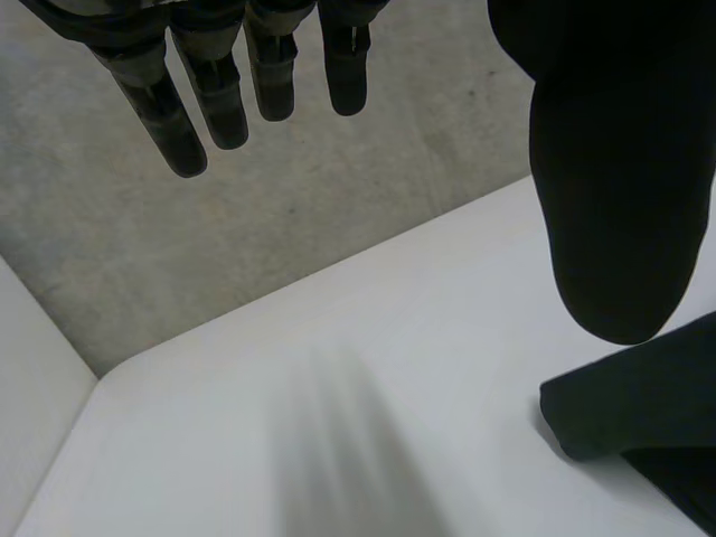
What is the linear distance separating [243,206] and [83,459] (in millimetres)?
352

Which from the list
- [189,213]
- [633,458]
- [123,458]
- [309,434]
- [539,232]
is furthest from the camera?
[189,213]

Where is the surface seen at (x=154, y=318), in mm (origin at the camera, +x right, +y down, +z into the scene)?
(-296, 67, 634)

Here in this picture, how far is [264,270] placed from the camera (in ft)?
2.13

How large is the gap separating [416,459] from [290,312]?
0.32 metres

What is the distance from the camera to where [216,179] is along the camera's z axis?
59.3cm

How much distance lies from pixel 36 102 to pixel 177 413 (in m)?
0.40

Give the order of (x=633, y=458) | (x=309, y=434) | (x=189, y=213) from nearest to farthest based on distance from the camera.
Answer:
(x=633, y=458)
(x=309, y=434)
(x=189, y=213)

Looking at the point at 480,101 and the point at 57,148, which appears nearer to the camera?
the point at 57,148

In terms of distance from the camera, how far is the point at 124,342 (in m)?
0.64

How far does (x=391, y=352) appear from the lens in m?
0.41

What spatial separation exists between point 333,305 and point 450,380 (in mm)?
225

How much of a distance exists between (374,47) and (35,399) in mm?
601

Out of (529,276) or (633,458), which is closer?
(633,458)

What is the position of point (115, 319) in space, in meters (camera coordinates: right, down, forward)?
(-0.346, 0.067, 0.622)

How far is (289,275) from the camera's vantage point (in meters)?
0.66

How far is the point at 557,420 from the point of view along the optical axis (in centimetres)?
24.7

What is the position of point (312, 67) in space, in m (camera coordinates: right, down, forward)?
(-0.061, -0.269, 0.575)

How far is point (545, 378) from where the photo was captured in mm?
310

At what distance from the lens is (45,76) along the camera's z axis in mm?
510

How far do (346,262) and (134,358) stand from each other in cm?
33.9

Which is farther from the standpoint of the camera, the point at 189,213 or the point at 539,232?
the point at 189,213

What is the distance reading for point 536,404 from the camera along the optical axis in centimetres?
29.4
